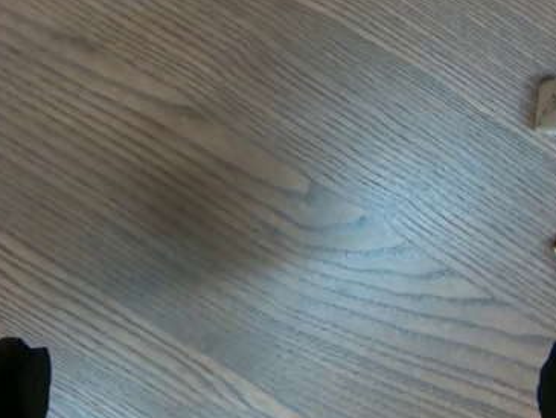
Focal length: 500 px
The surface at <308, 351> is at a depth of 304 millimeters.
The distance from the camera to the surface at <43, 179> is 291 millimeters.
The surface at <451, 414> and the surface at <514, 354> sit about 53 millimeters from each other.
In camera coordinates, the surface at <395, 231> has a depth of 299 millimeters.
